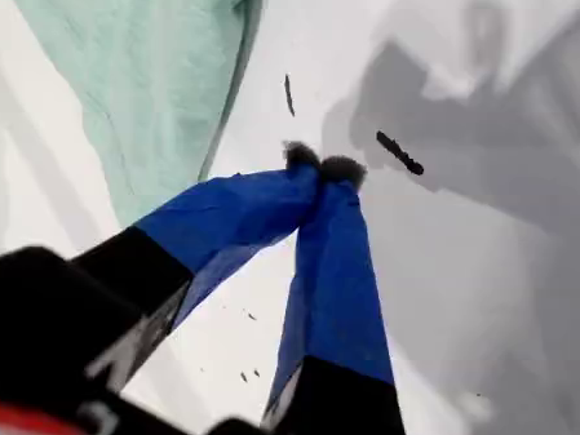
Query: between the point at [461, 189] and the point at [513, 8] which is further from camera
Tell me briefly.
Result: The point at [461, 189] is further away.
Query: checking depth order, the point at [410, 58] or the point at [212, 133] nearer the camera? Tell me briefly.
Result: The point at [410, 58], I think.
Query: How far does the point at [461, 189] sit from the point at [513, 8]? Report lengths in centimetres. Tell me briefly.
Result: 4.4 cm or so.
Query: Could you estimate how far the point at [441, 187] is from the camera? Report lengths in centimetres. Tell me briefly.
Result: Somewhere near 16.2 cm.
Query: Could you estimate how far the point at [491, 150] is from the camera? Report lengths in centimetres. Tell me briefly.
Result: Looks like 14.8 cm.
Query: How far does the point at [410, 58] sit from the point at [212, 133]? Report lengths in centimetres. Tell me briefly.
Result: Around 8.8 cm, point to point.
Query: Let me know whether the point at [195, 9] is farther from the camera than 27 cm. True or false?
Result: false
